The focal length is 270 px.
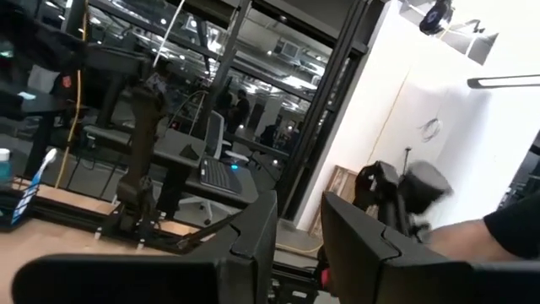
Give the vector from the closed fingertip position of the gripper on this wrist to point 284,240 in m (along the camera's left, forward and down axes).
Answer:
(-0.135, 3.148, 1.001)

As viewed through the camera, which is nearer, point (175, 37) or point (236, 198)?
point (236, 198)

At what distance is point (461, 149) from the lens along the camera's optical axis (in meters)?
2.950

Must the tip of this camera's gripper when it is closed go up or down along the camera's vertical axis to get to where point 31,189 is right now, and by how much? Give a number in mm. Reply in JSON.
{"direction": "down", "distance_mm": 61}

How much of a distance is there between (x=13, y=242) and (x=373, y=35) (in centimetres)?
377.8

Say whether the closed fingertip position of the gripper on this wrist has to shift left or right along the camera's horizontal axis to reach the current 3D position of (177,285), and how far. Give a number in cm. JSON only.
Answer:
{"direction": "left", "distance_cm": 2.3}

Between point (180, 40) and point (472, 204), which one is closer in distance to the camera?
point (472, 204)

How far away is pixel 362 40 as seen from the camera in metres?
3.554

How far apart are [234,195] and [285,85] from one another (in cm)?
265.2

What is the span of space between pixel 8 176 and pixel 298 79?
328.7 cm

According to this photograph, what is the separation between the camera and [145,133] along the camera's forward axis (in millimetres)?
631

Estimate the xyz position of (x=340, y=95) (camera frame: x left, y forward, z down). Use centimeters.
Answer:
(-87.9, 353.5, -76.2)

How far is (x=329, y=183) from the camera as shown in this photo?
3531mm

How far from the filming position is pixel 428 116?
10.246 feet

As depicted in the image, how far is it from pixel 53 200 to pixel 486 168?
3.538 metres

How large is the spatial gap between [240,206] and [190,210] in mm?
1938

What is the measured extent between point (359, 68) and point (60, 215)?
3.436m

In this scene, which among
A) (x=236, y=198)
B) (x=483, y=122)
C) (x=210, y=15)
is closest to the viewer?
(x=236, y=198)

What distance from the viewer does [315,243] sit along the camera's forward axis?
3543mm

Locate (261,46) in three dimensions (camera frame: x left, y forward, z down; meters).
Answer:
(0.136, 3.496, -1.384)

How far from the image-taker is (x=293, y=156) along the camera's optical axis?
0.756 m

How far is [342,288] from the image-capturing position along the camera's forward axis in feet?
0.268

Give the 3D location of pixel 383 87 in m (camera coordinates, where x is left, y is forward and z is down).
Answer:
(-1.313, 3.220, -0.797)

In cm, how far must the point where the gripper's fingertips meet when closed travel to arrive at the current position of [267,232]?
3.8

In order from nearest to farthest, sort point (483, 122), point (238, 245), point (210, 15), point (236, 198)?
point (238, 245) → point (236, 198) → point (483, 122) → point (210, 15)

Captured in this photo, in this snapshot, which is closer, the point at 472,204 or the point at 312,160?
the point at 472,204

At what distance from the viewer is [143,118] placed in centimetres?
61.8
